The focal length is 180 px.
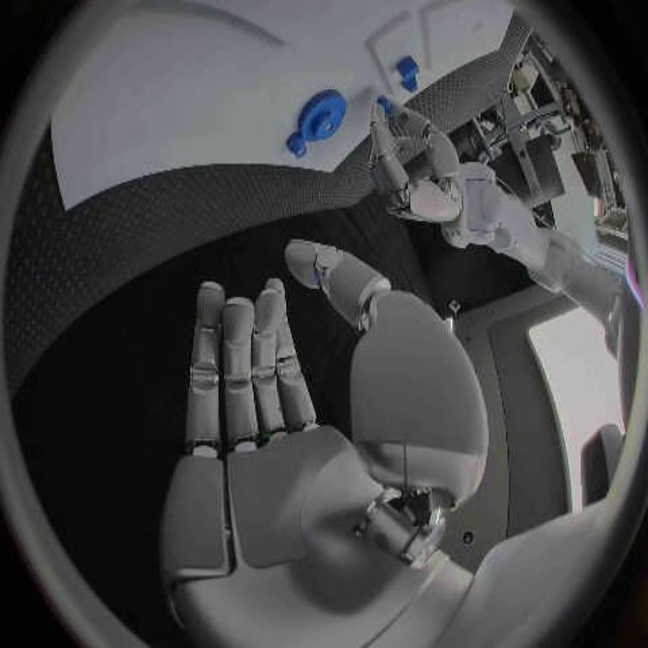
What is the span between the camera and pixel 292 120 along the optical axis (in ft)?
0.485

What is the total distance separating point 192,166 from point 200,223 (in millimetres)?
96

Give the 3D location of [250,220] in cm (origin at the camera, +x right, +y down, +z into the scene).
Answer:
(-12.7, -15.2, 30.5)

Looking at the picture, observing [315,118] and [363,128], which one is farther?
[363,128]

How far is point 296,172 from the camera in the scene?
25.6 cm

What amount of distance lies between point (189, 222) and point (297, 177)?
18.6 cm

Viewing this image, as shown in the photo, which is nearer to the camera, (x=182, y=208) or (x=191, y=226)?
(x=182, y=208)

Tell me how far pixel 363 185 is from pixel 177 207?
0.576 m

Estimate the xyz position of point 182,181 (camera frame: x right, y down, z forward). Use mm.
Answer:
(-134, -112, 128)

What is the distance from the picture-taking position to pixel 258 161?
0.178 metres

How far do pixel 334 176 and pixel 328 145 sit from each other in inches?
5.18

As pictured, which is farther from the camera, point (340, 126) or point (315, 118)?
point (340, 126)

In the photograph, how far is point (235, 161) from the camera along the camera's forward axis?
6.09 inches

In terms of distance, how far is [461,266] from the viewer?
200.1 centimetres

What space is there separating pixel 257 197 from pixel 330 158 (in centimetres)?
14.0

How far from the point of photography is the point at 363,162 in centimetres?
36.7

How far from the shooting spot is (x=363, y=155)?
33.0 cm

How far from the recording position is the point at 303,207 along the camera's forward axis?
421mm

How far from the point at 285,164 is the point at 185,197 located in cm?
13.9

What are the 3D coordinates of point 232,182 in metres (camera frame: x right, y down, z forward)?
(-0.107, -0.139, 0.185)

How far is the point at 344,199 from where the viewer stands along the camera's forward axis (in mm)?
577
